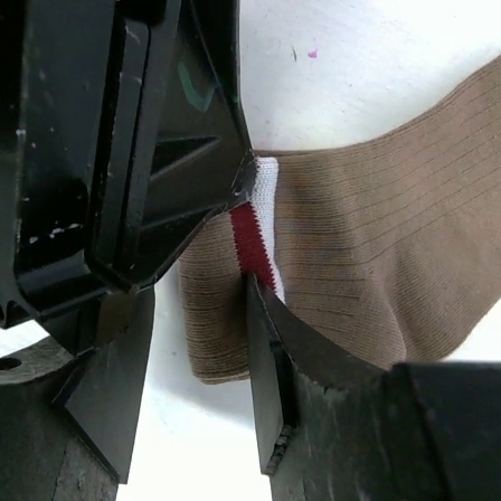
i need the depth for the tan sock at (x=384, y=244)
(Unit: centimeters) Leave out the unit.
16.3

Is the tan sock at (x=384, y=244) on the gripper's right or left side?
right

